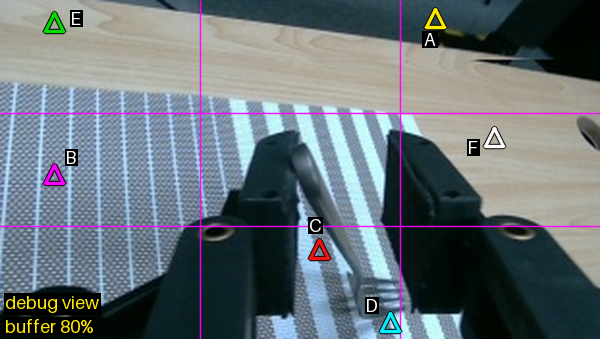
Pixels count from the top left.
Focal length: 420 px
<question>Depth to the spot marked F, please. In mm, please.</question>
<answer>357 mm</answer>
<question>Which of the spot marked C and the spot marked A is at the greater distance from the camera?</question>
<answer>The spot marked A</answer>
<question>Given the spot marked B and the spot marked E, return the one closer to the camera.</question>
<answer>The spot marked B</answer>
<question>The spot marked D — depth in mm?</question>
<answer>230 mm</answer>
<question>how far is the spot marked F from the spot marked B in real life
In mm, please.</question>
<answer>326 mm</answer>
